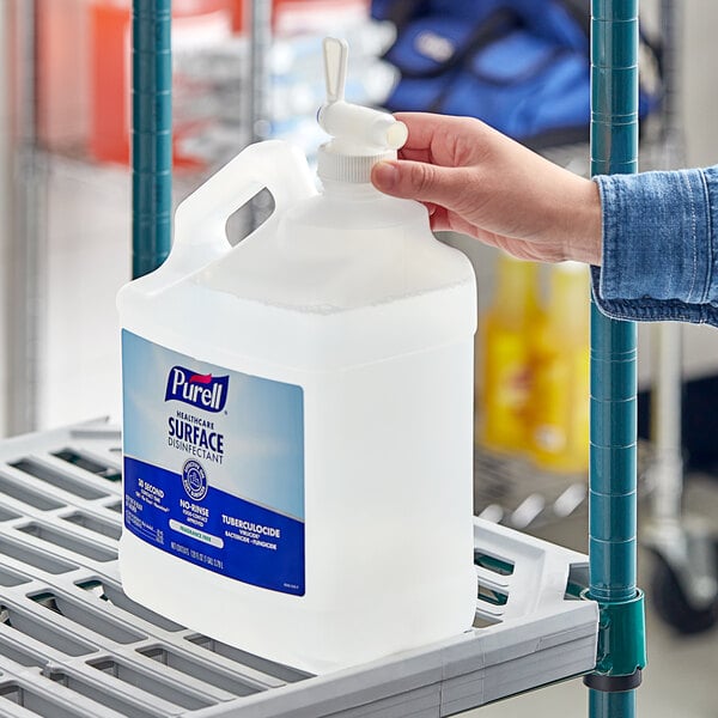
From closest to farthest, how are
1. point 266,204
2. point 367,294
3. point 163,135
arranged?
point 367,294 < point 163,135 < point 266,204

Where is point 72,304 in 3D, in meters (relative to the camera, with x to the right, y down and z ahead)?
(-0.39, -0.07, 3.67)

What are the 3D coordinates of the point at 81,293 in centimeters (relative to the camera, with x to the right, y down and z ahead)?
(-38, -9, 367)

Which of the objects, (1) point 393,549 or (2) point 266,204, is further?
(2) point 266,204

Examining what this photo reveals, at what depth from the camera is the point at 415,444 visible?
50.9 inches

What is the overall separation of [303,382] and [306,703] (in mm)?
149

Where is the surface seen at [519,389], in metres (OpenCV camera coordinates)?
(0.23, 0.04, 3.85)

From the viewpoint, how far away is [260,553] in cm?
129

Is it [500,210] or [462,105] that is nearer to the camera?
[500,210]

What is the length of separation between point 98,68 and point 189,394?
6.88ft

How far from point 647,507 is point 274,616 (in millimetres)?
3186

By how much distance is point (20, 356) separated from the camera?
3637 mm

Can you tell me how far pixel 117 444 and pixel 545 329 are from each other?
6.50ft

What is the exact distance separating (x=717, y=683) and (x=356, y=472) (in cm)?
252

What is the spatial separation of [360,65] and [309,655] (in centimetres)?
221

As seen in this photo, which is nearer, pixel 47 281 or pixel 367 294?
pixel 367 294

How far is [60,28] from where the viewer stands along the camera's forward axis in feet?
11.5

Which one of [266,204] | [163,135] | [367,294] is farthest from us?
[266,204]

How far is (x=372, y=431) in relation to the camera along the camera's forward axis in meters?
1.27

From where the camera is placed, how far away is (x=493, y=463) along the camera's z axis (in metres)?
4.03

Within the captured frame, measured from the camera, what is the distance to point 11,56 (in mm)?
3457

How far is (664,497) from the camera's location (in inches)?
156

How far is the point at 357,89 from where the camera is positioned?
3418 mm
